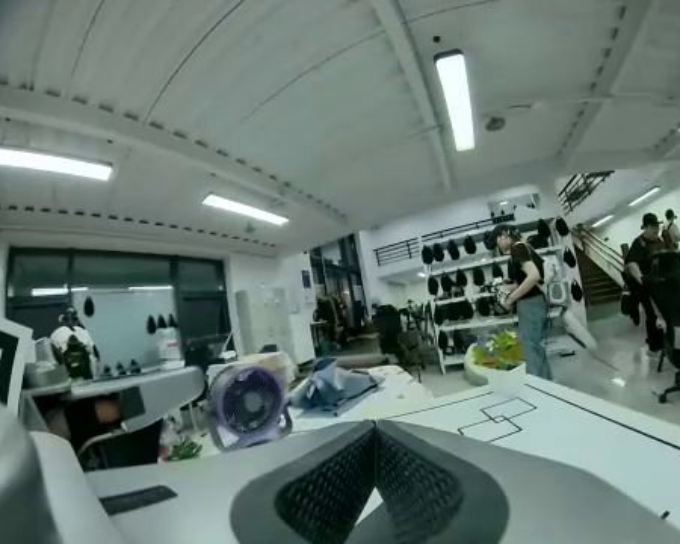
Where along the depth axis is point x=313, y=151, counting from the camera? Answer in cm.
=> The camera is 252.4cm from point x=313, y=151.
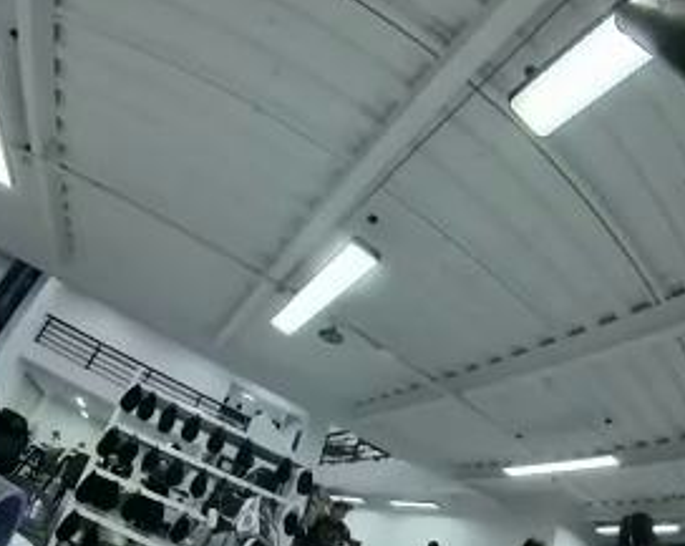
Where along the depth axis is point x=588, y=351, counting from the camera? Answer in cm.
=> The camera is 254.7cm from point x=588, y=351.
